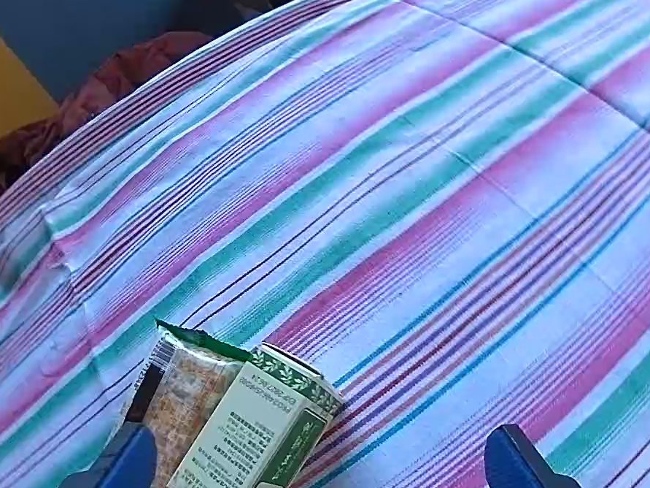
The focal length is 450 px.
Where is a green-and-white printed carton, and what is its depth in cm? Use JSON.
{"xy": [279, 404], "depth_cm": 15.5}
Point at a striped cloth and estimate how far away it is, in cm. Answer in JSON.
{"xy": [530, 180], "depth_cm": 19.5}
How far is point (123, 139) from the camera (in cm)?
32.4
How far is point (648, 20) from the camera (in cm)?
21.6
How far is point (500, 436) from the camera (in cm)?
10.1
